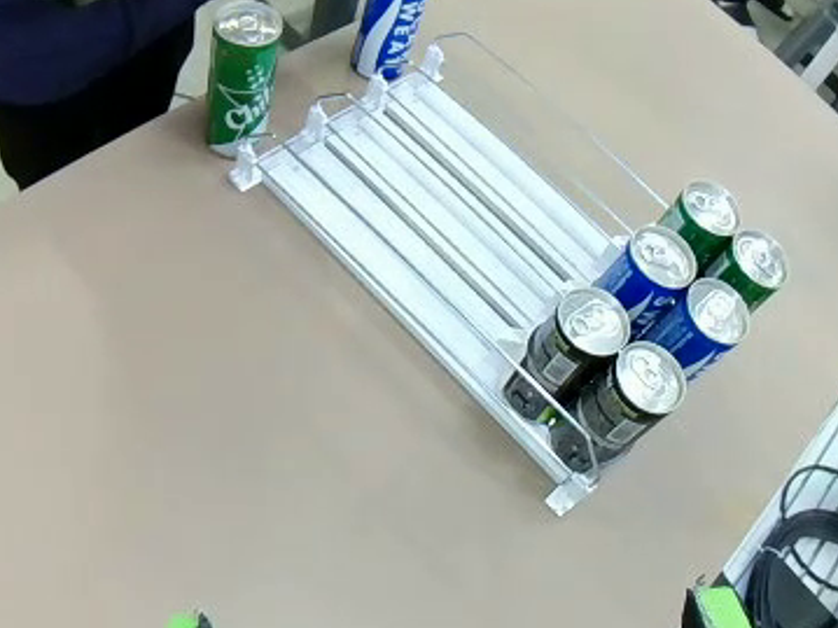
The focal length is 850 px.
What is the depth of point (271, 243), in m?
0.66
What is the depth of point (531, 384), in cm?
59.7
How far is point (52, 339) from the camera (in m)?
0.58
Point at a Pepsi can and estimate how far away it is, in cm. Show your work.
Pixel: (706, 323)
Edges: (678, 303), (727, 350)
Span in pixels = √((727 − 678)² + (350 − 303)²) = 68 px
Physical span ≈ 4.7 cm
Depth = focal length × physical span ÷ span in pixels = 850 × 4.7 ÷ 68 = 58.8 cm
